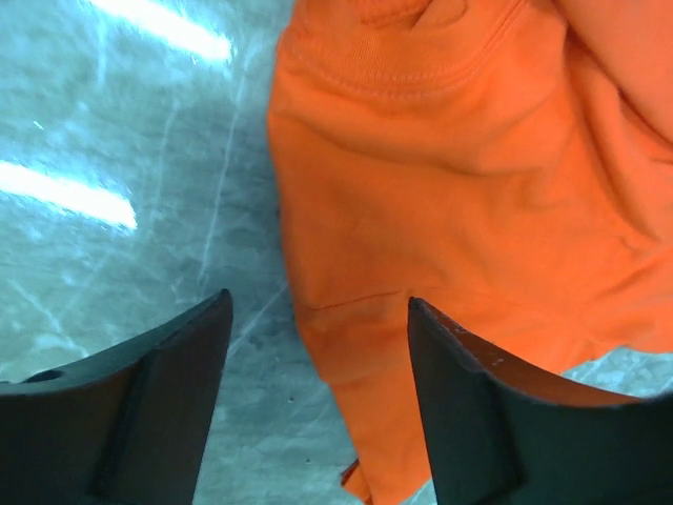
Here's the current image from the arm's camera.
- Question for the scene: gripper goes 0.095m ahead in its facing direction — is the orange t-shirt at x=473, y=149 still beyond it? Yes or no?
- No
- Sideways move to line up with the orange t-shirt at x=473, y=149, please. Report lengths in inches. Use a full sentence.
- Laterally, the orange t-shirt at x=473, y=149 lies away from the gripper tips by 2.5in right.
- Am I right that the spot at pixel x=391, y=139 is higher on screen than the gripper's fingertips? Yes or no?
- Yes.
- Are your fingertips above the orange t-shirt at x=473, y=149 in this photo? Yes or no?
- No.
